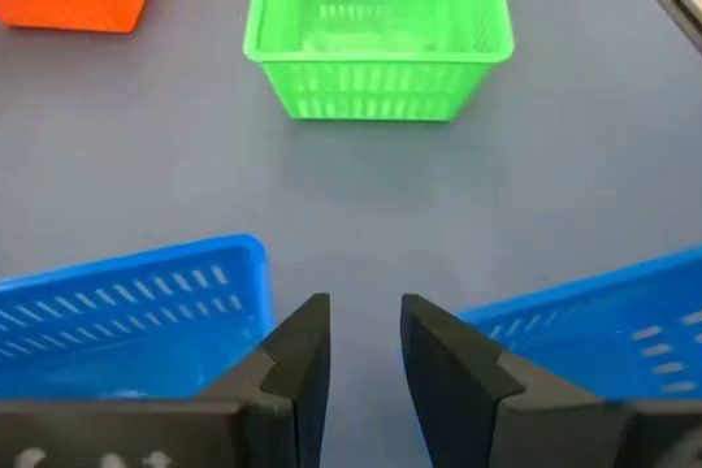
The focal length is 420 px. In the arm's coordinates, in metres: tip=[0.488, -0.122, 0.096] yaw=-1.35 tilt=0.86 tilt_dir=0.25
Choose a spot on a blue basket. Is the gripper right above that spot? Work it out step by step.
Blue basket: at (34, 337)
Going straight down, the gripper lands at: (359, 374)
Gap right in the picture ≈ -0.131 m
Gap up in the picture ≈ 0.010 m
Picture right, in the arm's axes = (cos(yaw), sin(yaw)) = (cos(-1.35), sin(-1.35)) = (0.219, -0.976)
Picture up, in the arm's axes = (-sin(yaw), cos(yaw)) = (0.976, 0.219)
Move = gap right * picture right + gap up * picture up = -0.131 * (0.219, -0.976) + 0.010 * (0.976, 0.219) = (-0.019, 0.130) m
New position = tip + move = (0.488, -0.122) + (-0.019, 0.130) = (0.469, 0.008) m
Distance to move = sqrt((-0.019)^2 + 0.130^2) = 0.131 m
Lined up (within 0.02 m)? 0.131 >= 0.02, so no
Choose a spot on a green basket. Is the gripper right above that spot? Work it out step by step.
Green basket: at (364, 59)
Going straight down, the gripper lands at: (359, 374)
Gap right in the picture ≈ 0.005 m
Gap up in the picture ≈ 0.114 m
Picture right, in the arm's axes = (cos(yaw), sin(yaw)) = (cos(-1.35), sin(-1.35)) = (0.219, -0.976)
Picture up, in the arm's axes = (-sin(yaw), cos(yaw)) = (0.976, 0.219)
Move = gap right * picture right + gap up * picture up = 0.005 * (0.219, -0.976) + 0.114 * (0.976, 0.219) = (0.112, 0.020) m
New position = tip + move = (0.488, -0.122) + (0.112, 0.020) = (0.600, -0.102) m
Distance to move = sqrt(0.112^2 + 0.020^2) = 0.114 m
Lined up (within 0.02 m)? 0.114 >= 0.02, so no
